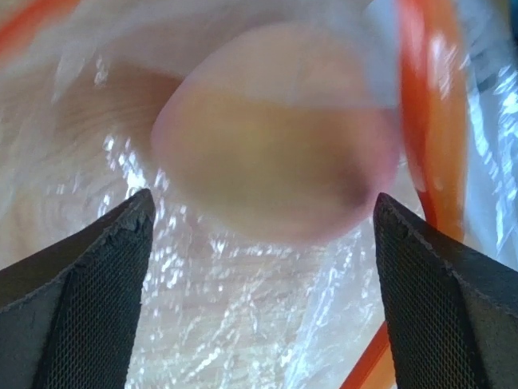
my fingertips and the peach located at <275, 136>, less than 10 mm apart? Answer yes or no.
no

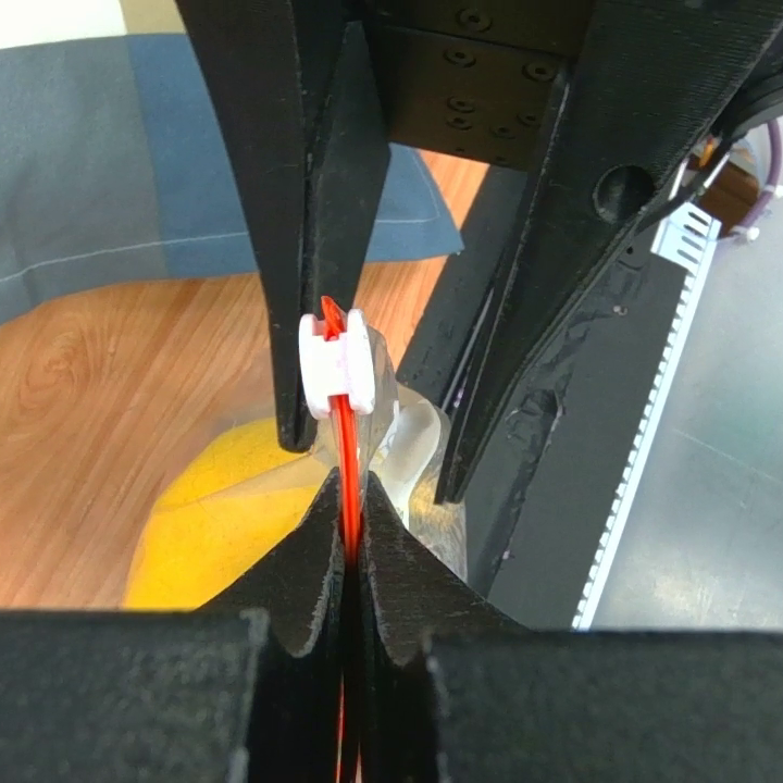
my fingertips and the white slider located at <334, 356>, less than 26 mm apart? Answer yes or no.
no

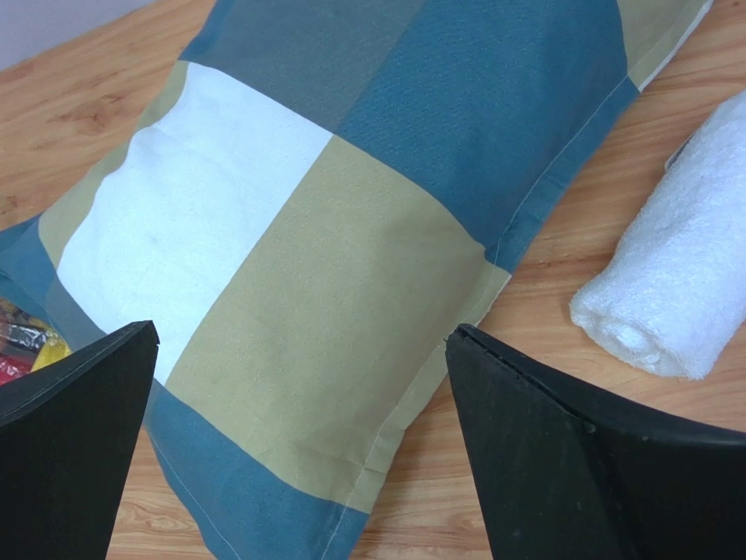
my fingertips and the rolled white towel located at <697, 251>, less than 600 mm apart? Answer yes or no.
yes

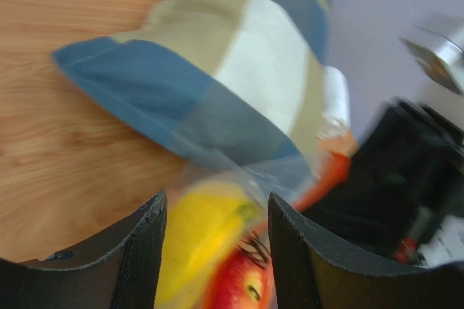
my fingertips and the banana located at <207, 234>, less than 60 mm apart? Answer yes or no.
no

